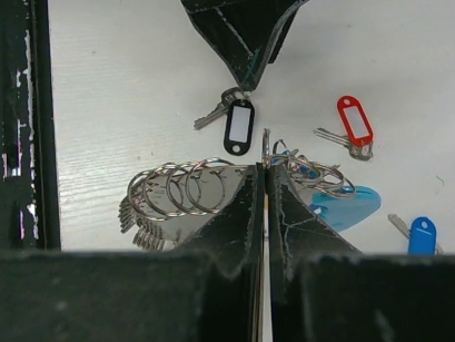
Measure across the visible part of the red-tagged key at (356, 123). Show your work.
Physical size ≈ 4.8 cm
Edge pixels: (345, 95), (365, 145)
Apparent size = √((365 - 345)² + (145 - 95)²) = 54 px
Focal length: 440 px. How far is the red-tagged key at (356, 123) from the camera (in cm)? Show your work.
Depth = focal length · physical size / apparent size = 440 · 4.8 / 54 = 39.1 cm
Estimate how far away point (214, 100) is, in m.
0.361
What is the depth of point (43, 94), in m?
0.333
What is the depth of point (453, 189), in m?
0.375
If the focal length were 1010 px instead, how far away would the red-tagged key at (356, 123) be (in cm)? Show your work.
Depth = focal length · physical size / apparent size = 1010 · 4.8 / 54 = 89.8 cm
